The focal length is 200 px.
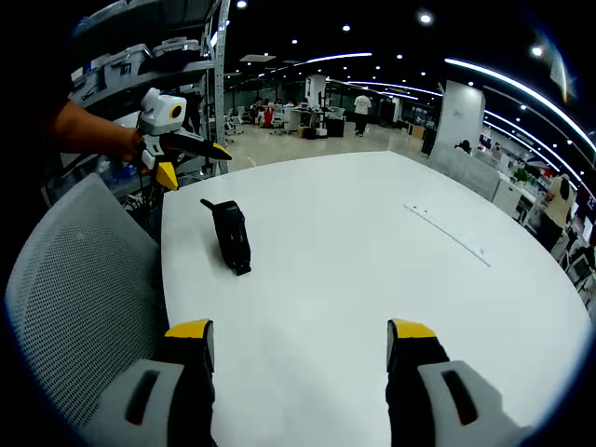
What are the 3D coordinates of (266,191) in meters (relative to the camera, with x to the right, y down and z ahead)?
(-0.092, -0.104, 0.511)

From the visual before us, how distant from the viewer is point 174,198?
479mm

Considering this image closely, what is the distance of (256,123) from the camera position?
551.3cm

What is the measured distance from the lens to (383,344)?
0.203 m

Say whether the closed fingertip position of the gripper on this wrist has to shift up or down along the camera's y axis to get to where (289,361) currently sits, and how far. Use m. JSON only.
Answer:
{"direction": "down", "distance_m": 0.087}

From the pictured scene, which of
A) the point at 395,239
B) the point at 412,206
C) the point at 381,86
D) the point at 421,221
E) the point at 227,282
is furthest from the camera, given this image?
the point at 381,86

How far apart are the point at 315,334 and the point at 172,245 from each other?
1.009 feet

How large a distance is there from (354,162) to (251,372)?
78.7 centimetres

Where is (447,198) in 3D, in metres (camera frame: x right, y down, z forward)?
(0.530, -0.115, 0.566)

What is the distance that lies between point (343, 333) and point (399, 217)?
0.332 metres

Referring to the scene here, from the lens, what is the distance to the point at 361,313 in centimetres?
24.1

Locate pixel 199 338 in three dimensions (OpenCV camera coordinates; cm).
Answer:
(-5.4, 5.8, 8.4)

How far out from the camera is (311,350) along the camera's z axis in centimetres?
19.9

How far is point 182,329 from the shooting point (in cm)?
8.8

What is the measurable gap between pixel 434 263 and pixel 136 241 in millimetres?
561

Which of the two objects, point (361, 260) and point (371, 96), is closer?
point (361, 260)

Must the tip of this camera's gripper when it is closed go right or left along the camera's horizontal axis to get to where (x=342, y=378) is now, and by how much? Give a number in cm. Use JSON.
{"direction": "right", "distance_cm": 4.1}

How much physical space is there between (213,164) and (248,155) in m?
2.691

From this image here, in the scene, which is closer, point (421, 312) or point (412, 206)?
point (421, 312)

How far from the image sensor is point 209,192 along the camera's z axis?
51.0cm

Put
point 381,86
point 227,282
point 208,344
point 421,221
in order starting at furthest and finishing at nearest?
point 381,86 > point 421,221 > point 227,282 > point 208,344

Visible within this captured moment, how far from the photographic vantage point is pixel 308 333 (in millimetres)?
218

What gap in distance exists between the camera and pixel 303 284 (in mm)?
279

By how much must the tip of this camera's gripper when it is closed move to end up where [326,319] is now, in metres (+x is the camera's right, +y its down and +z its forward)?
(0.028, 0.053, 0.109)

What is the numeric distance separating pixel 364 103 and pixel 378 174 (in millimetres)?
5584

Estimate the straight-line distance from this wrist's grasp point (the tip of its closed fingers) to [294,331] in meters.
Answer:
0.113

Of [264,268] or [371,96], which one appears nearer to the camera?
[264,268]
